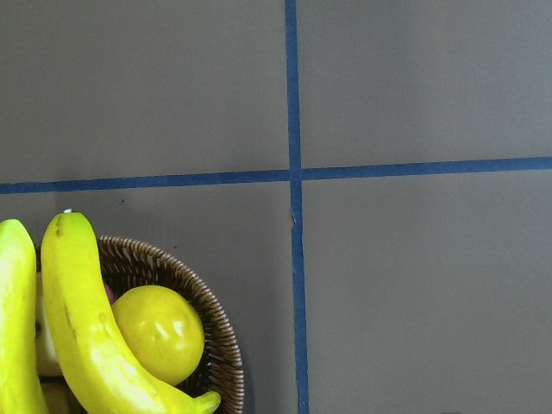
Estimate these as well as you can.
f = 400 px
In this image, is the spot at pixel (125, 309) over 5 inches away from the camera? Yes
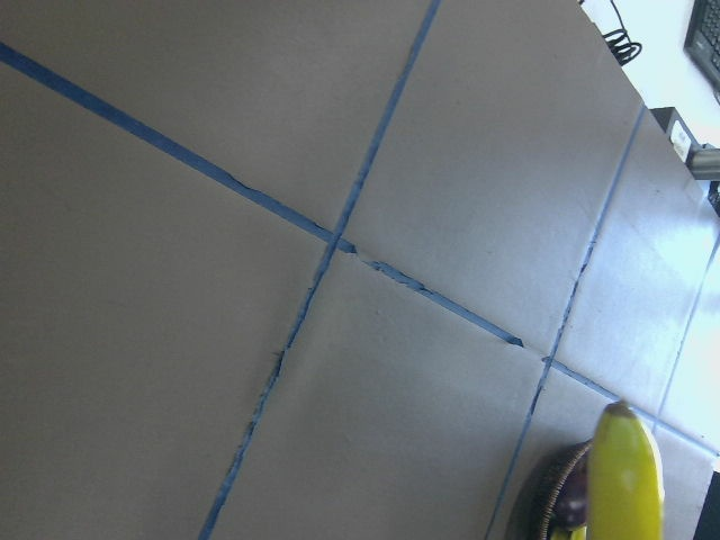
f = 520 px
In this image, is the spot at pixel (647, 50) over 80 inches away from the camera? No
